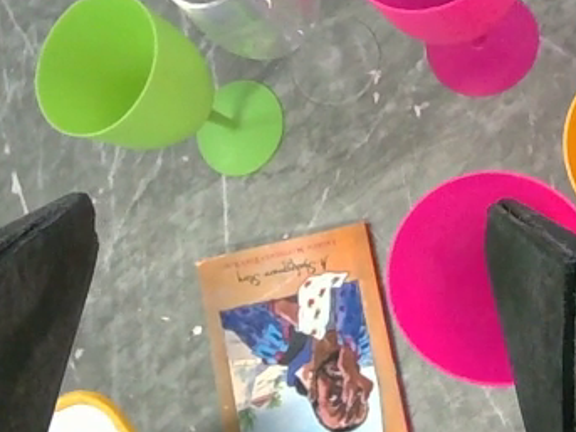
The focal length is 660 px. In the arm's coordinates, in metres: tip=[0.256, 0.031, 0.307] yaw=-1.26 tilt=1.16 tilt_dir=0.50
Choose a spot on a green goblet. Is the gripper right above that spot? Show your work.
Green goblet: pixel (121, 78)
Where the gripper would land: (453, 248)
Gap right in the image ≈ -0.209 m
Gap up in the image ≈ 0.113 m
Image right, in the arm's axes = (cos(yaw), sin(yaw)) = (cos(-1.26), sin(-1.26)) = (0.306, -0.952)
Image up, in the arm's axes = (-sin(yaw), cos(yaw)) = (0.952, 0.306)
Move = gap right · image right + gap up · image up = -0.209 · (0.306, -0.952) + 0.113 · (0.952, 0.306) = (0.044, 0.234) m
New position = tip + move = (0.256, 0.031) + (0.044, 0.234) = (0.300, 0.265) m
Length of the move = √(0.044² + 0.234²) = 0.238 m
Lined up (within 0.02 m)? 0.238 ≥ 0.02, so no
